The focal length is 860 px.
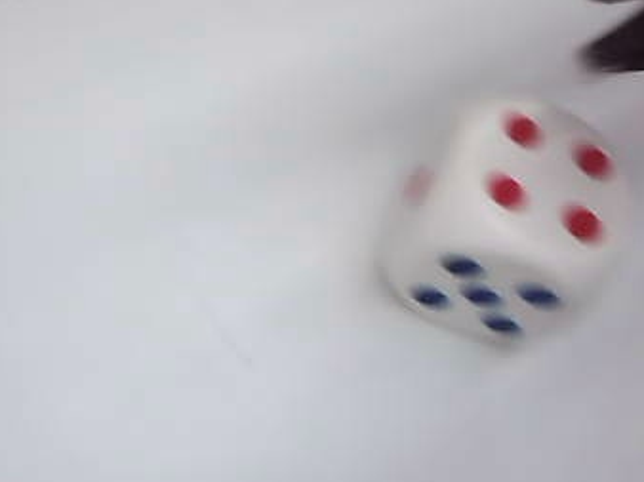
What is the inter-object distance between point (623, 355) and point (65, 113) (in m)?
0.293

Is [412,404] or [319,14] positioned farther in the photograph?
[319,14]

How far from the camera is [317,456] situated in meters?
0.363

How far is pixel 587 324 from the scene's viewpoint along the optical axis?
1.420ft

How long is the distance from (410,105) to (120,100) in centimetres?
15.5

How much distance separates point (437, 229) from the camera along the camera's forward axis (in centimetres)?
36.0

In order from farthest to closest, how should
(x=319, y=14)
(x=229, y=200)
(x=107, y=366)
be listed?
(x=319, y=14) → (x=229, y=200) → (x=107, y=366)

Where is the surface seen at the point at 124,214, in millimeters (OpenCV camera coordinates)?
(-91, -12, 392)

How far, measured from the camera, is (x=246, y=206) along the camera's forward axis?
0.412 m

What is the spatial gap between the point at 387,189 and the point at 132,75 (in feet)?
0.464

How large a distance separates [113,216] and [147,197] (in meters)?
0.019

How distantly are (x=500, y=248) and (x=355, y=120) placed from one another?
0.451ft

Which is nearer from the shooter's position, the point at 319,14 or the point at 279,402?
the point at 279,402

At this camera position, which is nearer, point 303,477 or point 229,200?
point 303,477

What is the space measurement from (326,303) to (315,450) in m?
0.068

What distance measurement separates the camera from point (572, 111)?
0.501 meters

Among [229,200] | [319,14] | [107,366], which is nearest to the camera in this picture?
[107,366]

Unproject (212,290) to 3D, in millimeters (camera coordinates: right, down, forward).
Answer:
(-49, 22, 385)

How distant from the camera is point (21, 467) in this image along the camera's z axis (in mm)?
329

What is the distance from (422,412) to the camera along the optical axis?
386mm

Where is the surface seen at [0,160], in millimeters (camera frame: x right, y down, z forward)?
(-148, -37, 388)

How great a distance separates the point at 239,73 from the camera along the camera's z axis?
44.9 centimetres

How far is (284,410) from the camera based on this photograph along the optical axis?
1.208 ft
